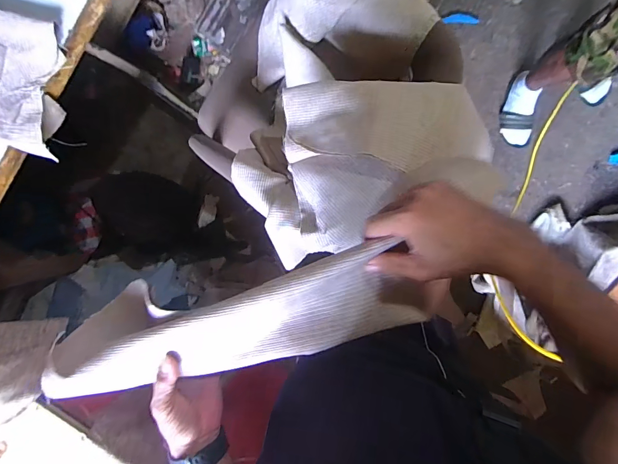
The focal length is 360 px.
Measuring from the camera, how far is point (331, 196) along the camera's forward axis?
674mm

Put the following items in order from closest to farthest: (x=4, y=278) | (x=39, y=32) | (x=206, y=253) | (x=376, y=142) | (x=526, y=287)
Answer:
1. (x=526, y=287)
2. (x=376, y=142)
3. (x=39, y=32)
4. (x=4, y=278)
5. (x=206, y=253)

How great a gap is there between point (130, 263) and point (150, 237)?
5.66 inches

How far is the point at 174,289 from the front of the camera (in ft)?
5.03

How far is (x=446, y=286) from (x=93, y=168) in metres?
1.65

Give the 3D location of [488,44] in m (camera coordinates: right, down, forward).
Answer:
(0.648, -0.676, 1.301)

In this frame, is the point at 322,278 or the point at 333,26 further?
the point at 333,26

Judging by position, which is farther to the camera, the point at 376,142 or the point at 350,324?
the point at 376,142

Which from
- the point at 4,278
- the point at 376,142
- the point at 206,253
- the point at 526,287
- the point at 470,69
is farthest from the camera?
the point at 206,253

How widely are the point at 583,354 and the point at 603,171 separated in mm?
1312

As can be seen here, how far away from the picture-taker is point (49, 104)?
2.457 ft

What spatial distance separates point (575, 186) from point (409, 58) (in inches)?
39.87

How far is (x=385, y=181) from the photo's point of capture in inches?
24.68

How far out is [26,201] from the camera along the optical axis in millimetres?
1449

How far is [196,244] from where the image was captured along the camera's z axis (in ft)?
5.03

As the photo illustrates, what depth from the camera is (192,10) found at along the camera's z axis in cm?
145.1

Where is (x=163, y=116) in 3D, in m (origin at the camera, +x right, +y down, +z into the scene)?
(-0.593, -0.469, 1.466)

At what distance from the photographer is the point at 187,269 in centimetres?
154.0

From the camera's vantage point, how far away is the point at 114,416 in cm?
82.1

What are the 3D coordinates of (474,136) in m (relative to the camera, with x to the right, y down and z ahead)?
(0.338, -0.195, 0.737)

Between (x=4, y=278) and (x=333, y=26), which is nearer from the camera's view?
(x=333, y=26)

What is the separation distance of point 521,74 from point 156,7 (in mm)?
1413

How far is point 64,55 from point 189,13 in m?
0.91
